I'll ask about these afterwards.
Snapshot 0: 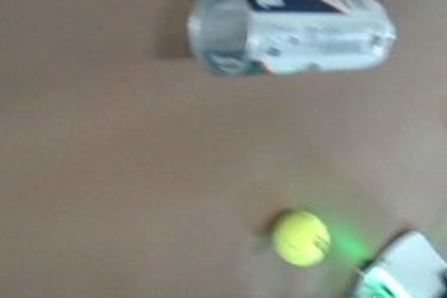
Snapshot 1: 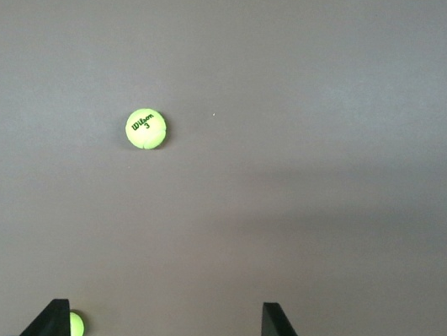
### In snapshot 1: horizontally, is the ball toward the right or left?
left

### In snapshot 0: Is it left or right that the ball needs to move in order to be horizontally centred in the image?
left

